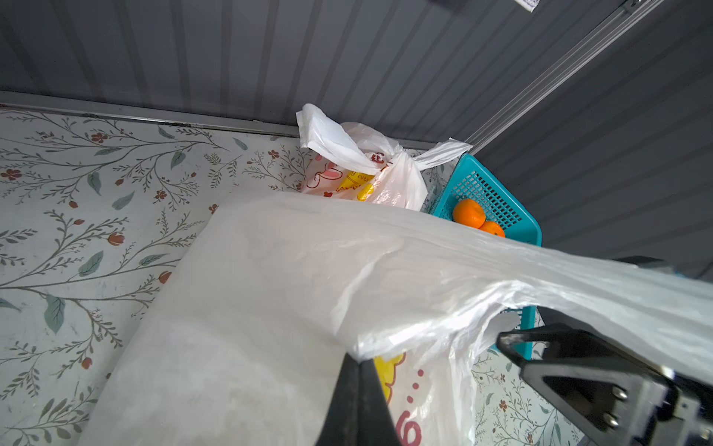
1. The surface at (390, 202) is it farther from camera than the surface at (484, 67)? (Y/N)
N.
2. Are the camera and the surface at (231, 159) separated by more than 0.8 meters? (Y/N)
N.
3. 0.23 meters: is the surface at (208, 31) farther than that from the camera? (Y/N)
Y.
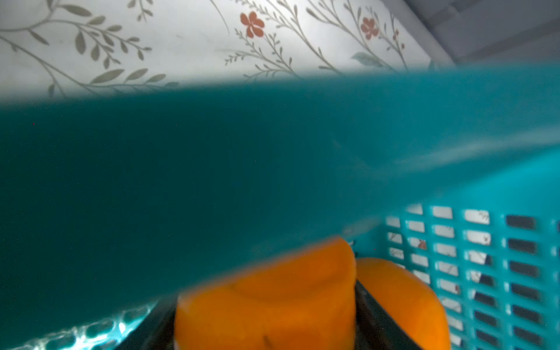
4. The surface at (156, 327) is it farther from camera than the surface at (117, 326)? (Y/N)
N.
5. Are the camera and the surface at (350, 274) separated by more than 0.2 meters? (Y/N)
N.
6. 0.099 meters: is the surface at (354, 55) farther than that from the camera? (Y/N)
Y.
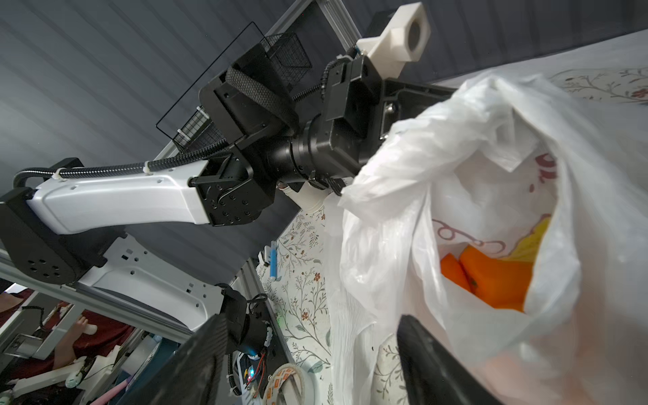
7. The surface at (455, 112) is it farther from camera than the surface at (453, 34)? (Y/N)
N.
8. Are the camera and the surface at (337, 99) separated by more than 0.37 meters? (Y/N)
N.
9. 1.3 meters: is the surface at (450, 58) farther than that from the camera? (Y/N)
N.
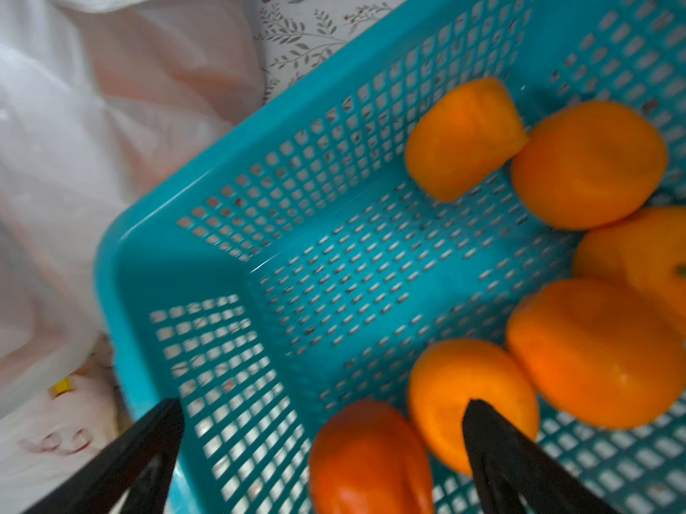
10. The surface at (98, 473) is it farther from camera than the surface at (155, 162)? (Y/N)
N.
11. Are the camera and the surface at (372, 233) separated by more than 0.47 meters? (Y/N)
N.
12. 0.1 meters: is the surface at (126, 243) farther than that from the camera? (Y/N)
Y.
